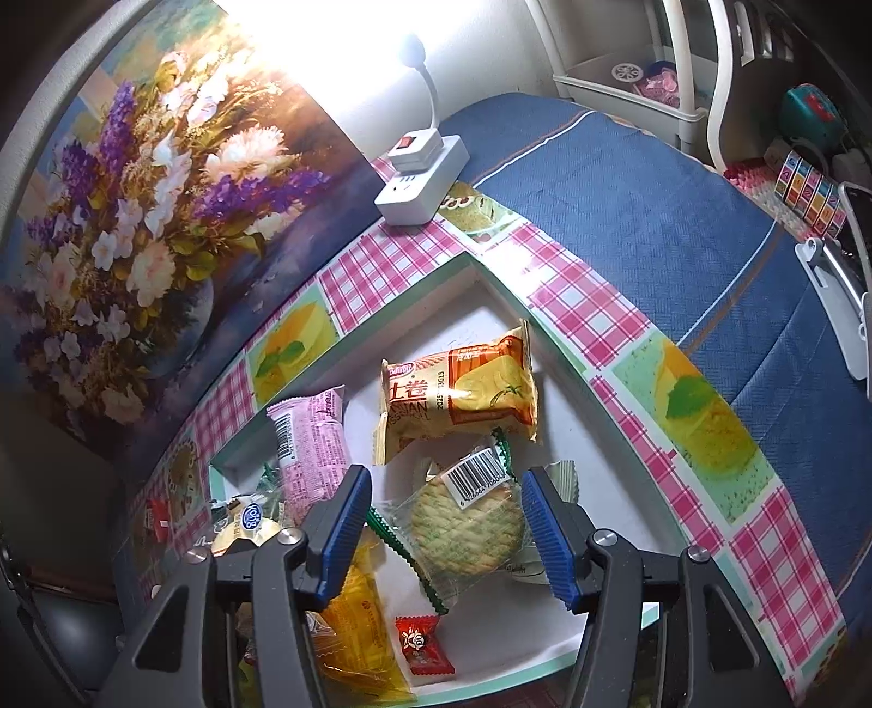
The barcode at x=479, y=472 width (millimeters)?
18 mm
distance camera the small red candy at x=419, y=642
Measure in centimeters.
Depth: 14.4 cm.
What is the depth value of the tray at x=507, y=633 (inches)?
Maybe 5.6 in.
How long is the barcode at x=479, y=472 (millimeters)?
Roughly 25 mm.
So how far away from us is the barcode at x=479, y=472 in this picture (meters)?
Looks like 0.140 m.
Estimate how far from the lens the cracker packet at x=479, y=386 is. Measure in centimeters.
Roughly 15.8 cm.
